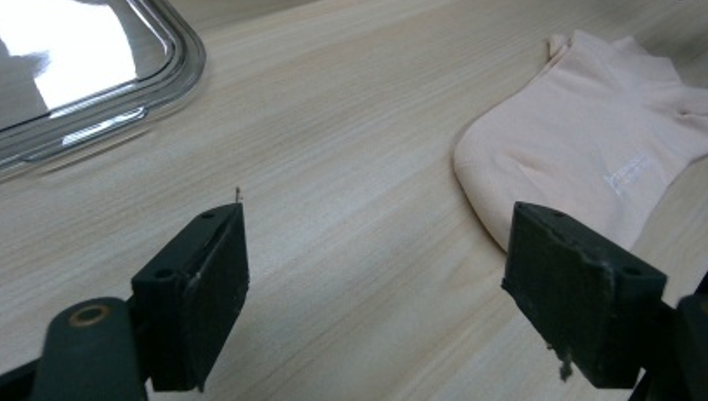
> Let me know the depth of the point at (x=429, y=66). Answer in inches. A rough figure will do.
8 in
> When you look at this picture and think about how far things are from the camera, which would you say is nearer, the point at (x=594, y=184) or the point at (x=384, y=235)?
the point at (x=384, y=235)
> closer to camera: the point at (x=689, y=148) or the point at (x=576, y=283)?
the point at (x=576, y=283)
